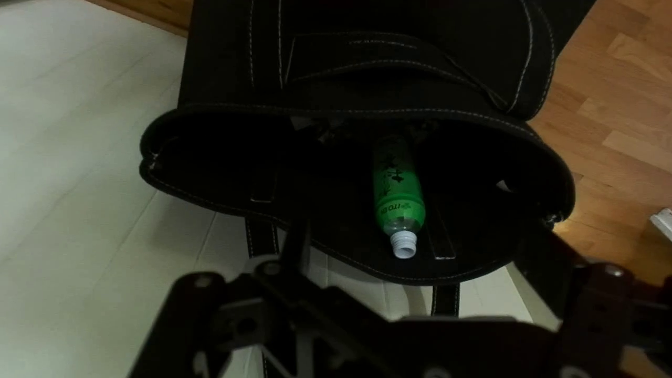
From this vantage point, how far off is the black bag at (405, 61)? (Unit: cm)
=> Around 39.8 centimetres
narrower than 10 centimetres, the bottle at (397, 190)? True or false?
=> True
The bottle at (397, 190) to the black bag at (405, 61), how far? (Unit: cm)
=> Around 16.6 centimetres
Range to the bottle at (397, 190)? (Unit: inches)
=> Around 19.5 inches
